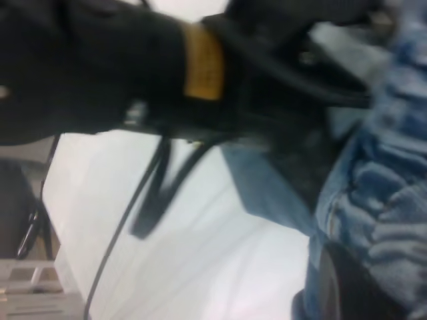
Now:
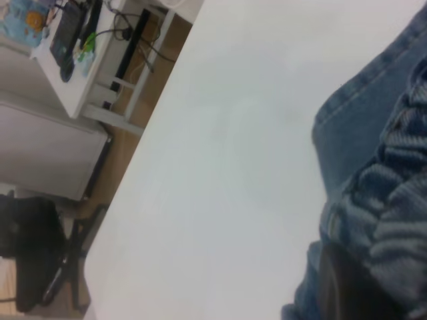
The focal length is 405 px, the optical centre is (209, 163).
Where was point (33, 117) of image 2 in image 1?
out of view
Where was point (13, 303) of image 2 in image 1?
out of view
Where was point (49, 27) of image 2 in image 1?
out of view
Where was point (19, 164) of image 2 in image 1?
out of view
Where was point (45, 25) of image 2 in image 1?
out of view
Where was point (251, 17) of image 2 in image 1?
out of view
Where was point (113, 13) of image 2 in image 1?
out of view
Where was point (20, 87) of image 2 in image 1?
out of view
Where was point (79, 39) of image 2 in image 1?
out of view
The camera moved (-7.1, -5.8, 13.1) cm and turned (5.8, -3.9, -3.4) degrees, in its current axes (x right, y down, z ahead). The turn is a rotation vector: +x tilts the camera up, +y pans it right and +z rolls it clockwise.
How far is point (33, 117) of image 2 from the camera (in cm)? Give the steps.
In image 1: out of view, so can't triangulate
Depth: about 285.3 cm
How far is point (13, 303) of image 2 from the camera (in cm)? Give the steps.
In image 1: out of view, so can't triangulate
Depth: about 264.7 cm
